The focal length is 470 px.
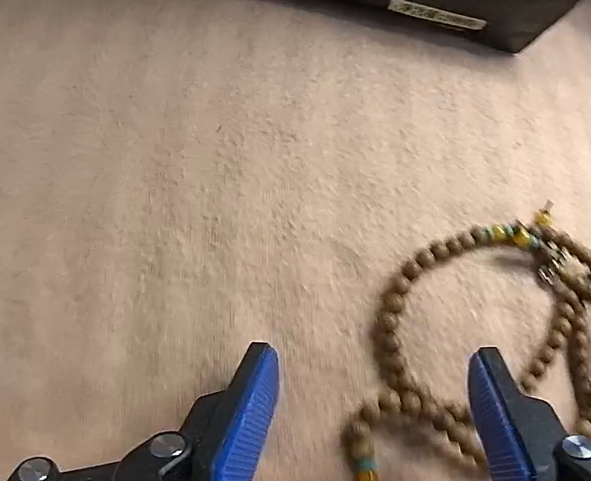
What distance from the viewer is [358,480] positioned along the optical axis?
12.4 cm

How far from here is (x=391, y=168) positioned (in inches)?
6.46

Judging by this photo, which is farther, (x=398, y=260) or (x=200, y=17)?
(x=200, y=17)

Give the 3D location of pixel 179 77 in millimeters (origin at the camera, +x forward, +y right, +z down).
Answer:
(163, -44, -60)

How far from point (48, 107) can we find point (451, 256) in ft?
0.509

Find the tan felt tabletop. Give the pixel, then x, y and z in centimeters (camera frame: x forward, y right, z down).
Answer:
(66, 215), at (13.8, -7.4, -0.8)

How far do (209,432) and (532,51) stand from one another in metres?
0.229

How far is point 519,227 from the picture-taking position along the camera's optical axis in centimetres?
15.8

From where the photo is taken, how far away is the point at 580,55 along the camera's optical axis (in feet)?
0.713

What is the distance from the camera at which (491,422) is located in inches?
3.54

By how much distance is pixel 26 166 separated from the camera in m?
0.140

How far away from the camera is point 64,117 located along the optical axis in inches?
5.87

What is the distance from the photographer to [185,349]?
0.131 metres

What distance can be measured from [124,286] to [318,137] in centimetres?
8.3

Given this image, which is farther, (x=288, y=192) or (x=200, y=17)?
(x=200, y=17)

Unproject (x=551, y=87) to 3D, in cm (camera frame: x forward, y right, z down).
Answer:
(19.9, 12.5, -7.8)

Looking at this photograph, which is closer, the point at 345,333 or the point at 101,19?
the point at 345,333

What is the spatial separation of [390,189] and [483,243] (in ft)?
0.127
